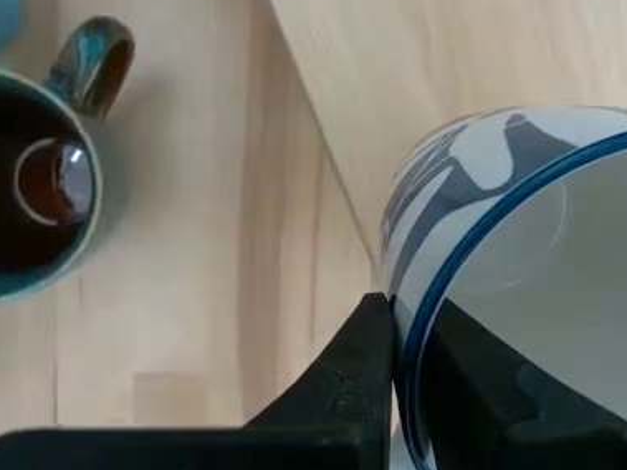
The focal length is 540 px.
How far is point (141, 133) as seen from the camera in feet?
1.122

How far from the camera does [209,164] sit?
34.9cm

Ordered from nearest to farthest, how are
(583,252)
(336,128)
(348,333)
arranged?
(348,333) → (583,252) → (336,128)

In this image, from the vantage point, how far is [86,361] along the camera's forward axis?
35.3cm

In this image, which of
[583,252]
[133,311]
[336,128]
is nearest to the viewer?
[583,252]

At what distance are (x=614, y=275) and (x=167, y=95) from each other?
0.285 meters

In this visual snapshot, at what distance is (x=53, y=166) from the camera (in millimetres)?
332

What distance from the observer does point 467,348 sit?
0.257 ft

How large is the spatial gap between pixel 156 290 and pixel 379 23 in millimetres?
227

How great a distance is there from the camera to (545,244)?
146 mm

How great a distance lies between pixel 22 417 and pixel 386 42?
1.044ft

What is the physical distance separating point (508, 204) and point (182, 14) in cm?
30.9

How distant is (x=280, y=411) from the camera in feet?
0.204

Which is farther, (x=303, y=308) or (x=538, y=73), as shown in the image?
(x=303, y=308)

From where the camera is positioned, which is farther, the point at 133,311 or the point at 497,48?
the point at 133,311

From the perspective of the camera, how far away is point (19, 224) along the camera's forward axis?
320mm

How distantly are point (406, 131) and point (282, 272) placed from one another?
0.172 m

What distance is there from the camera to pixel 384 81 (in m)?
0.212

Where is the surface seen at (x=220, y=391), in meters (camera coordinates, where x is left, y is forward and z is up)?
(0.061, 0.367, -0.104)

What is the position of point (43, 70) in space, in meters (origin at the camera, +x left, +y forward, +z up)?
(0.161, 0.331, 0.099)

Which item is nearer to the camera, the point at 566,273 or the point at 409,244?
the point at 409,244

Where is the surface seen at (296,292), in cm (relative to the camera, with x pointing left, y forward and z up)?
(1.0, 36.6, -3.8)

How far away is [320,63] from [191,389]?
244 mm
